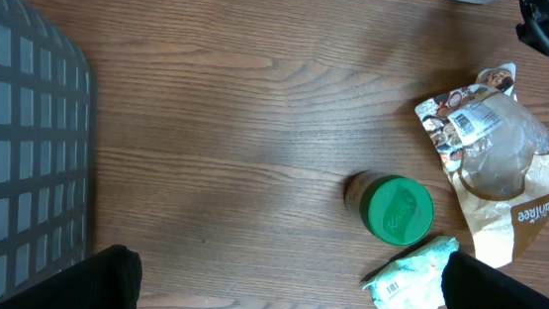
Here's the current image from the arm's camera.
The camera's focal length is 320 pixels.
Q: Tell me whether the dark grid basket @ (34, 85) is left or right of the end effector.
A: Left.
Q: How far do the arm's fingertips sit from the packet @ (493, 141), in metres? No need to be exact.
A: 0.34 metres.
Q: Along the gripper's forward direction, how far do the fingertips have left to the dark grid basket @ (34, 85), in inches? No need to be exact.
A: 6 inches.
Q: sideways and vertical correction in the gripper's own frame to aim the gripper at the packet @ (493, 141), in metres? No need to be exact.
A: 0.22 metres to the right; 0.07 metres down.
